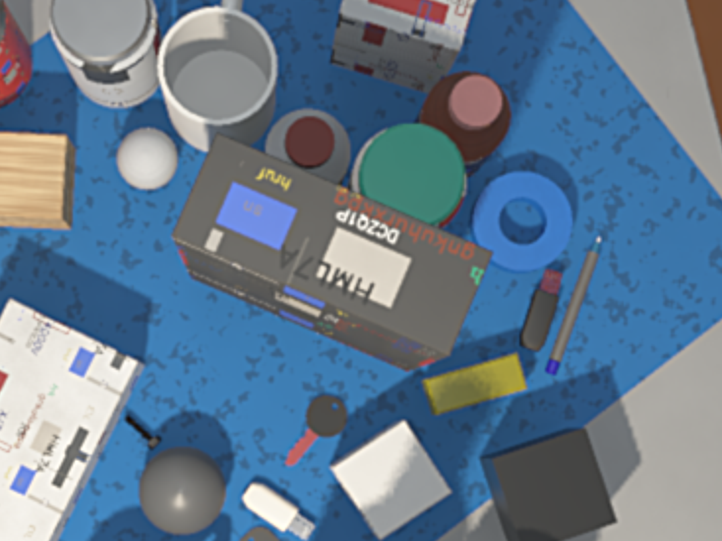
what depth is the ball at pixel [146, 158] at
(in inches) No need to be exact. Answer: 41 inches
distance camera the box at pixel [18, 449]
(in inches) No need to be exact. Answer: 39 inches
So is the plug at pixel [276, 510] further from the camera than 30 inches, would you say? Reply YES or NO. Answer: YES
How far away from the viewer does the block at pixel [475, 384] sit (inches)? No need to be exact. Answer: 41 inches
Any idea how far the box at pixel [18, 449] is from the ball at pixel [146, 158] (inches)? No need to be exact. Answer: 8 inches
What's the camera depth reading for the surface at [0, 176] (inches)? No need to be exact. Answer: 40 inches
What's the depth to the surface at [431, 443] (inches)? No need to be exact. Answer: 42 inches
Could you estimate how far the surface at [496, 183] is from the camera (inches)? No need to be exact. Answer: 42 inches
